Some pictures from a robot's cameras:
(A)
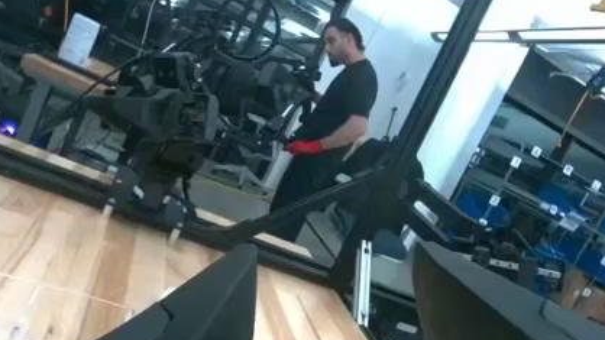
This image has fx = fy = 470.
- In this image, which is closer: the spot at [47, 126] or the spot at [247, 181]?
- the spot at [47, 126]
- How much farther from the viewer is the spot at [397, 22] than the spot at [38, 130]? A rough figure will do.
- 2.6 m
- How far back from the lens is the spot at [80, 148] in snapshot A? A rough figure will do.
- 2.9 m
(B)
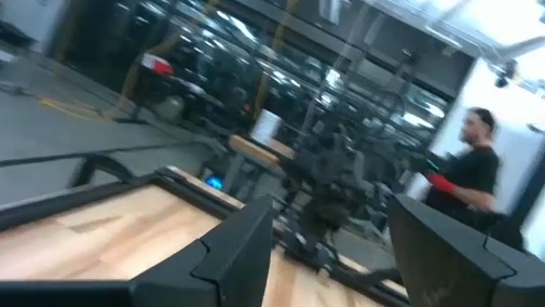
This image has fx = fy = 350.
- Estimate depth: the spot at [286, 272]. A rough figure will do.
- 0.7 m
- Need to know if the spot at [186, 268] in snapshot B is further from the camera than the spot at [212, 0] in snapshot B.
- nope
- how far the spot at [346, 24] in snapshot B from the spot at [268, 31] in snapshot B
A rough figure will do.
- 1.0 m
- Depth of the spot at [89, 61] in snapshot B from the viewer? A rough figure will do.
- 4.8 m
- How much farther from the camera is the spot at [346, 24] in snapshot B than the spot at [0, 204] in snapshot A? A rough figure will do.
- 3.9 m
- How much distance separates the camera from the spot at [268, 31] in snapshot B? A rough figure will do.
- 4.6 m
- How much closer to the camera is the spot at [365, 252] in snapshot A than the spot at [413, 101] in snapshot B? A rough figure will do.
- 3.6 m
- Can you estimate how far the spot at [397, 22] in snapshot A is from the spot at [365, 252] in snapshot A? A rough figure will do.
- 4.2 m
